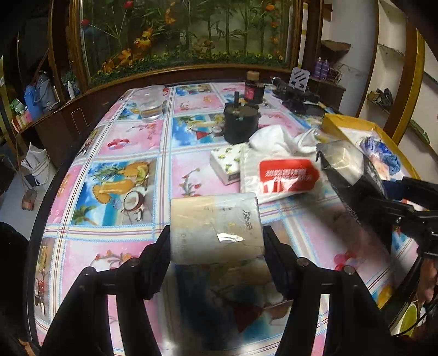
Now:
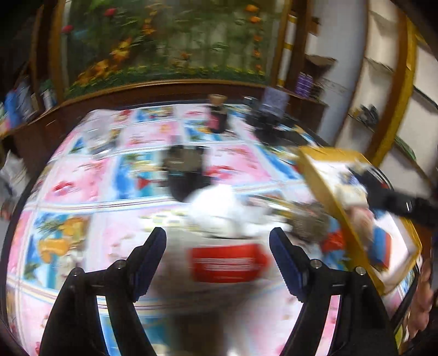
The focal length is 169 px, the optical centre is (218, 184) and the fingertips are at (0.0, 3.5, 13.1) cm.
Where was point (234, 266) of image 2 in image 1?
[295, 176]
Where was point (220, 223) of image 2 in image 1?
[279, 148]
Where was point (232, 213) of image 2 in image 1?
[288, 140]
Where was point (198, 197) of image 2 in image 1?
[261, 131]
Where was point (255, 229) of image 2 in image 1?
[306, 151]
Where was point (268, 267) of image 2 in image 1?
[319, 181]
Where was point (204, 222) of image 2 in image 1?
[268, 147]
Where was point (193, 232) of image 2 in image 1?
[261, 153]
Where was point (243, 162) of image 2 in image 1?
[280, 123]
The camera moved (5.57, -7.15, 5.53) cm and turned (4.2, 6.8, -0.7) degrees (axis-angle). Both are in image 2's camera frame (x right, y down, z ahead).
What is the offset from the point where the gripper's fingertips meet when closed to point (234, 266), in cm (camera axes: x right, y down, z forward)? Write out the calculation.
Match in image 1: (295, 176)
Lens distortion: too large to triangulate
Estimated depth ≈ 14.6 cm
Right of the camera ≈ 1.6 cm
Down from the camera ≈ 7.7 cm
Offset = (right, down, depth) - fingertips = (1.6, 7.7, 14.6) - (0.0, 3.5, 13.1) = (1.6, 4.2, 1.5) cm
Would the fingertips close on that exact spot? no
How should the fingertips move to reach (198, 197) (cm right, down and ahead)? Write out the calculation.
Match in image 1: (261, 131)
Lens distortion: too large to triangulate
Estimated depth ≈ 17.5 cm
Right of the camera = (x - centre x) · depth / focal length = (198 - 218) · 17.5 / 169 = -2.1 cm
Down from the camera = (y - centre y) · depth / focal length = (197 - 184) · 17.5 / 169 = 1.3 cm
Offset = (right, down, depth) - fingertips = (-2.1, 1.3, 17.5) - (0.0, 3.5, 13.1) = (-2.1, -2.2, 4.4) cm
Would the fingertips close on that exact spot? no
